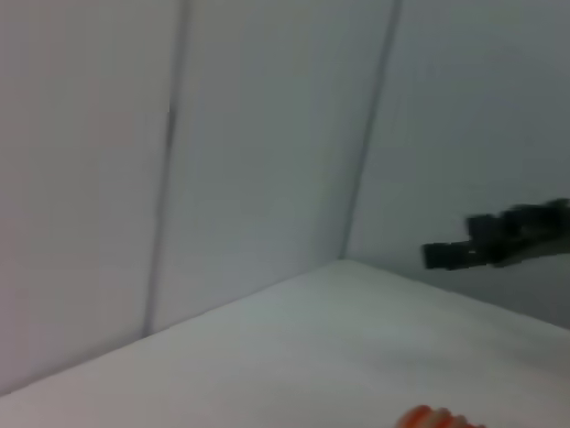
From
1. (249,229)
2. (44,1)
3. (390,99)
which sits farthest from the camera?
(390,99)

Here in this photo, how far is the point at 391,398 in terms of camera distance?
0.617 metres

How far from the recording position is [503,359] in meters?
0.744

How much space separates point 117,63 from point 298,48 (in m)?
0.272

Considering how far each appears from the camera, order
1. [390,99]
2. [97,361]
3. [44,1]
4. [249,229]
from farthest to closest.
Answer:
1. [390,99]
2. [249,229]
3. [97,361]
4. [44,1]

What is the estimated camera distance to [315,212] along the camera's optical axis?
35.38 inches

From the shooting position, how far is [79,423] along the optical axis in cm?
50.5

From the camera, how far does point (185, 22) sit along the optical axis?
0.580 meters

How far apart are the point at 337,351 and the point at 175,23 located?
14.08 inches

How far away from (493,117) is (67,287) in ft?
2.061

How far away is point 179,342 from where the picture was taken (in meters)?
0.655

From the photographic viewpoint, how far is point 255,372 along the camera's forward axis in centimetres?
62.1

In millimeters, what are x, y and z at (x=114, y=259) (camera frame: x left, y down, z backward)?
(148, 39, -591)

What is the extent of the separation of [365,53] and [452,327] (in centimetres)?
37.7

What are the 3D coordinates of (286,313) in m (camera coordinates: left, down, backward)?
(-0.002, 0.114, -0.769)

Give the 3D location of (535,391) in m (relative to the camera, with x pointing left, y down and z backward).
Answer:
(-0.253, 0.179, -0.680)

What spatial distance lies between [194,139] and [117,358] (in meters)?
0.211

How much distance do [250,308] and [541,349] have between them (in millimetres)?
347

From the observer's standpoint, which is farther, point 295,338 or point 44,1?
point 295,338

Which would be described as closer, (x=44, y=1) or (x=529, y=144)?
(x=44, y=1)

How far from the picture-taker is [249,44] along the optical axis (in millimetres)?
666

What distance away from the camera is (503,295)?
958 millimetres
